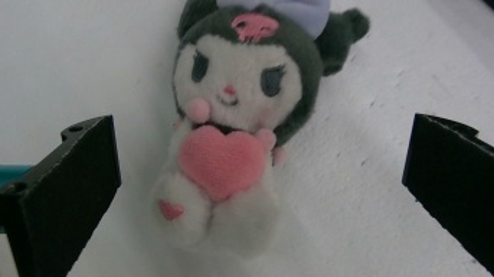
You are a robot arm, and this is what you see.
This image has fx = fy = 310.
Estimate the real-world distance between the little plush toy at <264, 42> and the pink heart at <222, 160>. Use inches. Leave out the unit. 1.9
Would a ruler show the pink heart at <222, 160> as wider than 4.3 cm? no
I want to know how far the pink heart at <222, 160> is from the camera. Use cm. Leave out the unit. 10.8
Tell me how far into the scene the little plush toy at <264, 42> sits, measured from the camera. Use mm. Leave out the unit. 121
